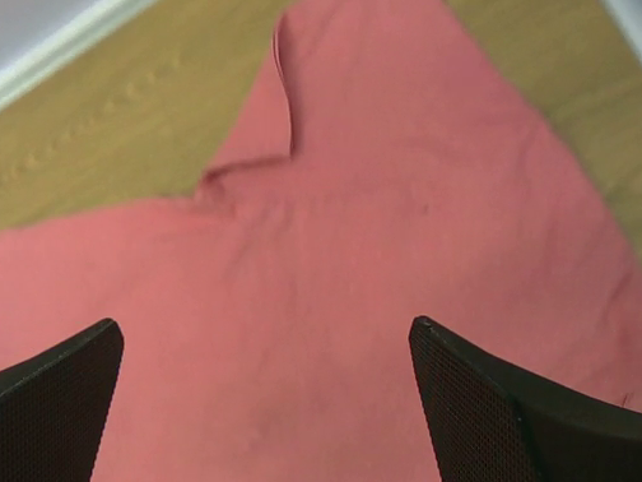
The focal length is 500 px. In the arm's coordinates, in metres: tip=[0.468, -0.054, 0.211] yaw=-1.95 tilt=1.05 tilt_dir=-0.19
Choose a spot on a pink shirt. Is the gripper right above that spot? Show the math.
Pink shirt: pixel (385, 186)
Where the gripper would land: (366, 333)
Error right in the image ≈ 0.017 m
Error up in the image ≈ 0.095 m
Image right, in the arm's axes = (cos(yaw), sin(yaw)) = (cos(-1.95), sin(-1.95)) = (-0.370, -0.929)
Image up, in the arm's axes = (-sin(yaw), cos(yaw)) = (0.929, -0.370)
Move = error right × image right + error up × image up = 0.017 × (-0.370, -0.929) + 0.095 × (0.929, -0.370) = (0.082, -0.051) m
New position = tip + move = (0.468, -0.054) + (0.082, -0.051) = (0.550, -0.105) m
Distance to move = √(0.082² + (-0.051)²) = 0.097 m
Lined up (within 0.02 m)? 0.097 ≥ 0.02, so no
